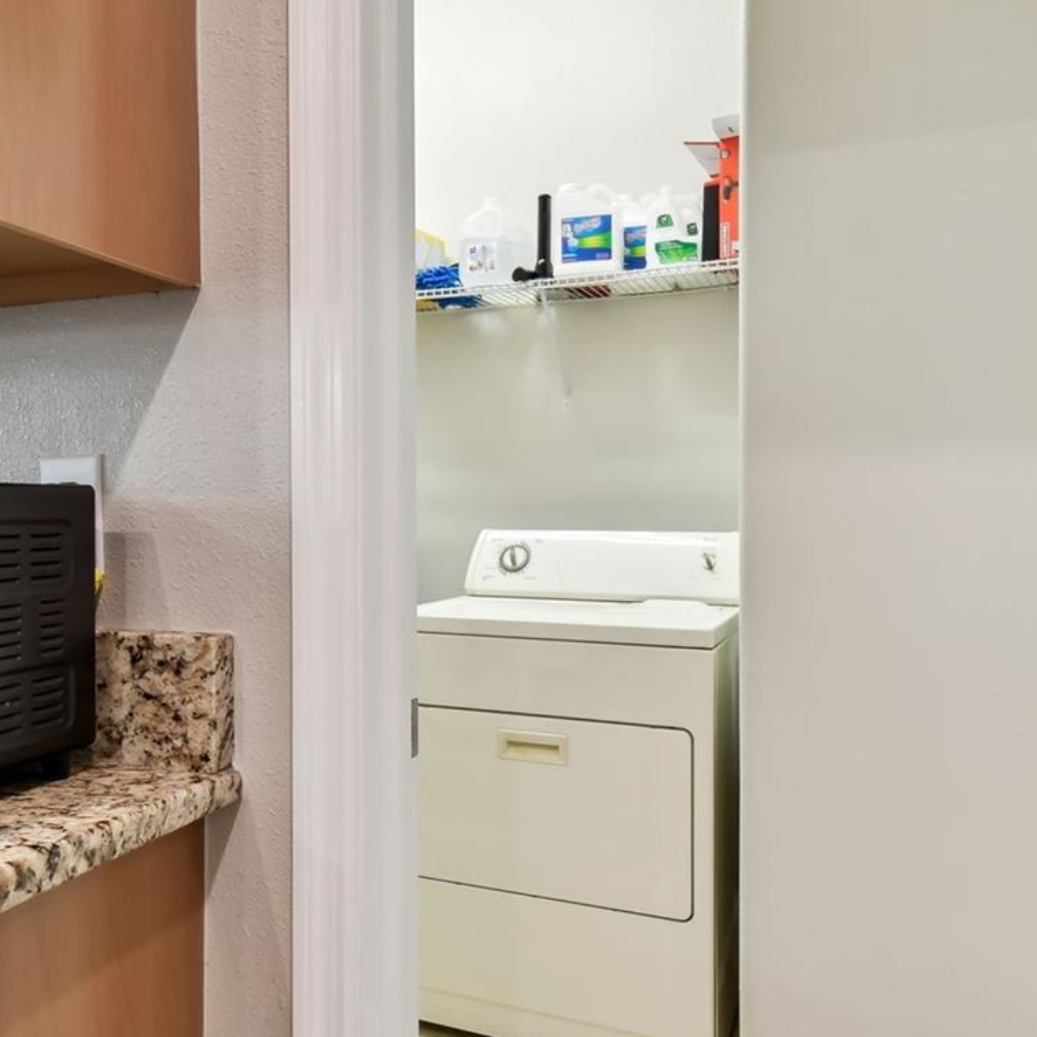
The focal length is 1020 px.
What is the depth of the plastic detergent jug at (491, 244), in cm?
247.9
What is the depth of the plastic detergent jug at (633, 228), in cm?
235.2
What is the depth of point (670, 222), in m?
2.312
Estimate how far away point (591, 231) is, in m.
2.387
